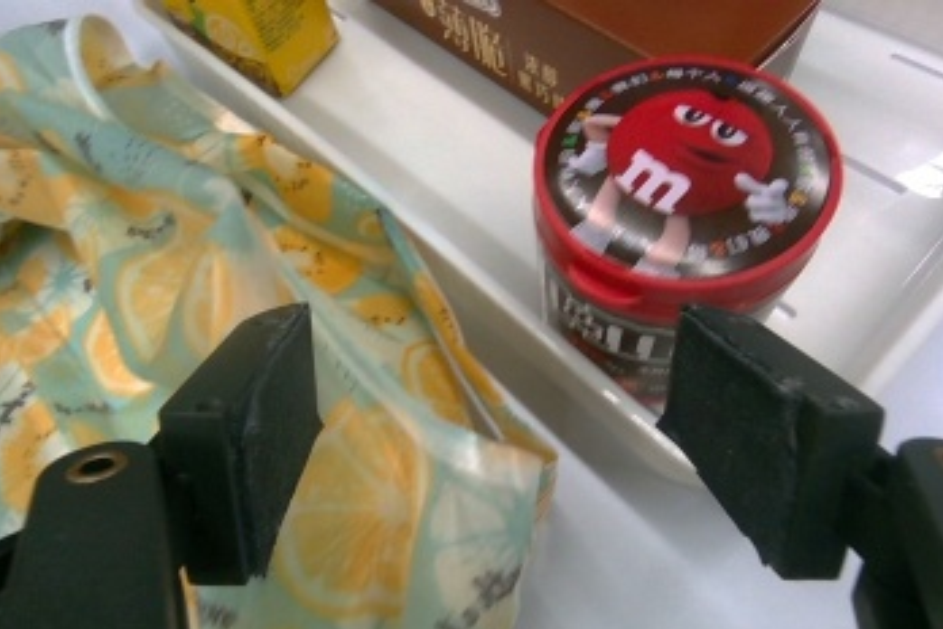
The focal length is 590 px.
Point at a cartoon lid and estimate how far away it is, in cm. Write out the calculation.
Position in the image: (689, 191)
Opposite edges: (546, 169), (838, 169)
Span in the image = 838 − 546 = 292 px
Actual span ≈ 6.0 cm
Distance = focal length × actual span / span in the image = 590 × 6.0 / 292 = 12.1 cm
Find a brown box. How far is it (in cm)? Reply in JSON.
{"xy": [543, 44], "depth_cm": 20.0}
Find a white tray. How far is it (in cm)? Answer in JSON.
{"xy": [394, 115], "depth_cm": 24.8}
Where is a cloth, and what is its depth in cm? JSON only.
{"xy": [107, 223], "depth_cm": 17.4}
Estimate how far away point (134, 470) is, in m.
0.065
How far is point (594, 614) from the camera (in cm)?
16.3
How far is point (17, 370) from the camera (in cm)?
22.4
